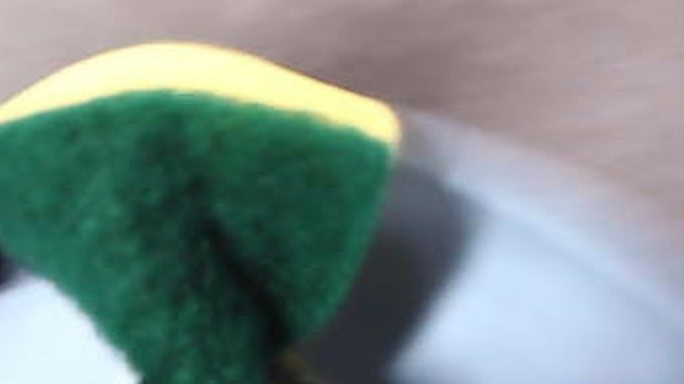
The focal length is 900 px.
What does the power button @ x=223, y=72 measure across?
no power button visible
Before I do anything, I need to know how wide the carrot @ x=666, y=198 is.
no carrot visible
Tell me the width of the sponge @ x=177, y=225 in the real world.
about 5cm
